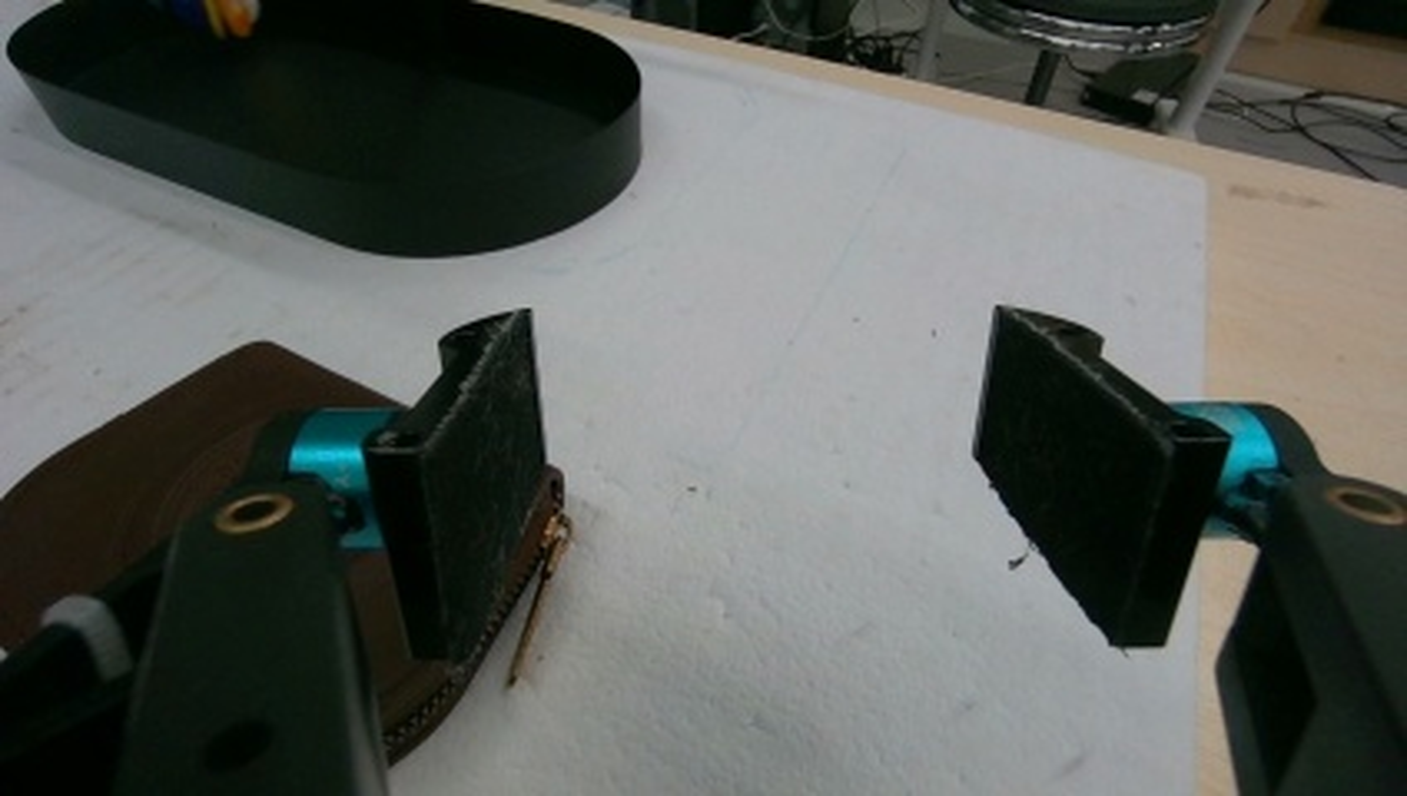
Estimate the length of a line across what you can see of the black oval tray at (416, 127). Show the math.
Real span ≈ 24.7 cm
Edge pixels: (58, 127), (638, 127)
Span in pixels = 638 − 58 = 580 px
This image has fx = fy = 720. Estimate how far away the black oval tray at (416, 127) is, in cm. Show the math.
Distance from the camera = focal length × real span ÷ span in pixels = 720 × 24.7 ÷ 580 = 30.7 cm
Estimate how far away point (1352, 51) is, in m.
1.820
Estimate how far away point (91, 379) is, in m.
0.215
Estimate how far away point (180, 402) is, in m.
0.174
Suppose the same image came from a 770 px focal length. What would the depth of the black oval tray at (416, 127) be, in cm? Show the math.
Distance from the camera = focal length × real span ÷ span in pixels = 770 × 24.7 ÷ 580 = 32.8 cm
